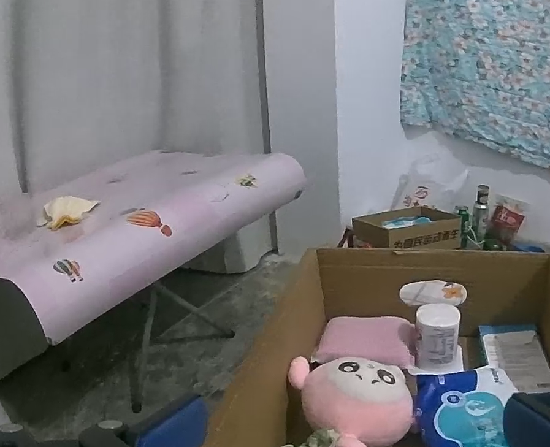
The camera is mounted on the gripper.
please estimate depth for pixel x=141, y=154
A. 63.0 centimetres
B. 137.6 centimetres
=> B
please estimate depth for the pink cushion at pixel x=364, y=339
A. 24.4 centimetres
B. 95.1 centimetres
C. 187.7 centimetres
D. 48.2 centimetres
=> D
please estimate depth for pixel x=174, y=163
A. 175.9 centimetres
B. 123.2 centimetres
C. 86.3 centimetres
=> B
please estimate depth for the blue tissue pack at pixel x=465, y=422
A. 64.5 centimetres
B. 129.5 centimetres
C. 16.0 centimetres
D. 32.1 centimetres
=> D
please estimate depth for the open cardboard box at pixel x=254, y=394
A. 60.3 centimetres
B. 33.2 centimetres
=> B
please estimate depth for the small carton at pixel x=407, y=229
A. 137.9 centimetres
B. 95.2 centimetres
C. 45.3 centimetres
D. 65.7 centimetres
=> A
